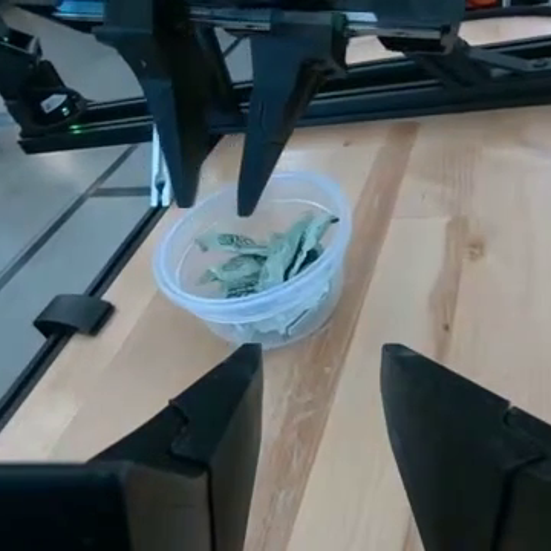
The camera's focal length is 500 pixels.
Question: quick check: the cup near (239,312) left or right of the tool tip
Answer: Left.

Question: How much approach distance remains between the fingertips and the cup near (239,312)?
Answer: 11.3 centimeters.

